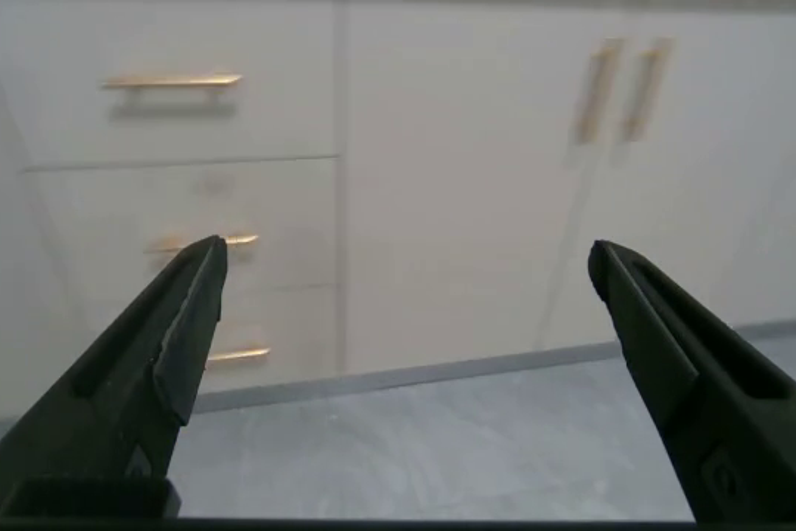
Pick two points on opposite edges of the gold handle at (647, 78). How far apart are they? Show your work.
Actual span ≈ 14.7 cm
Opposite edges: (629, 141), (660, 39)
Span in pixels = √((660 − 629)² + (141 − 39)²) = 107 px
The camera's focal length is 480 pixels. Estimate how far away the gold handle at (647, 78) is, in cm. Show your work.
Distance from the camera = focal length × actual span / span in pixels = 480 × 14.7 / 107 = 65.9 cm
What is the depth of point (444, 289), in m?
0.87
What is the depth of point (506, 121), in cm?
69.4
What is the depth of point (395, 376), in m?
1.05
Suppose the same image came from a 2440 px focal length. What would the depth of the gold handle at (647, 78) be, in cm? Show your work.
Distance from the camera = focal length × actual span / span in pixels = 2440 × 14.7 / 107 = 335.2 cm
